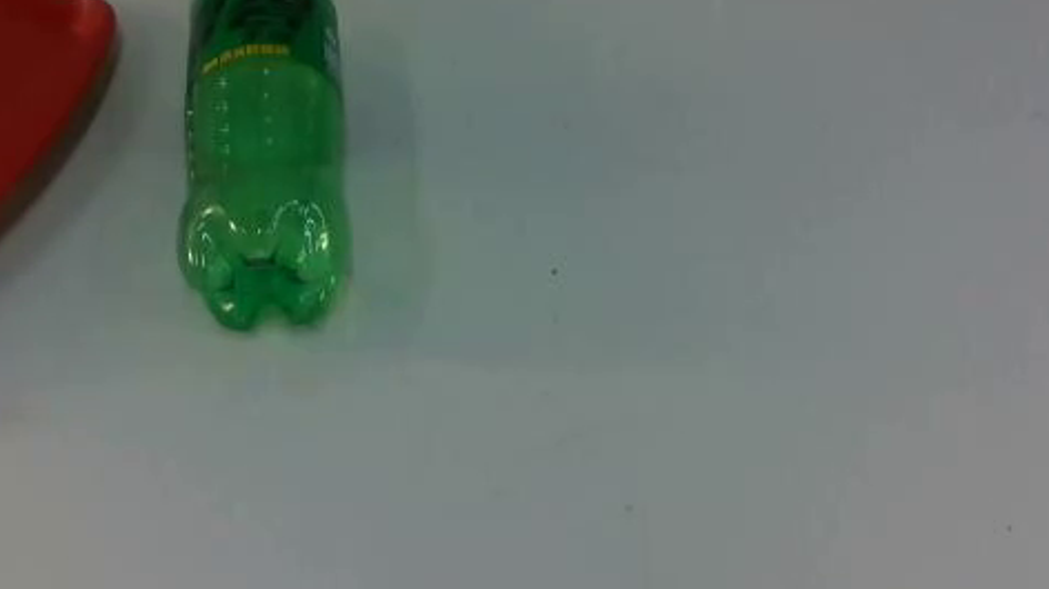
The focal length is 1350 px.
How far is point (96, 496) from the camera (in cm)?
46.6
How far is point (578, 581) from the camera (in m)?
0.44
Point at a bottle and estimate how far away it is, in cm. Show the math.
Position in the image: (263, 234)
Edge pixels: (187, 111), (343, 111)
Apparent size = 343 - 187 = 156 px
Physical size ~ 6.0 cm
Distance from the camera = focal length * physical size / apparent size = 1350 * 6.0 / 156 = 51.9 cm
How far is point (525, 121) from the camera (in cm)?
59.2
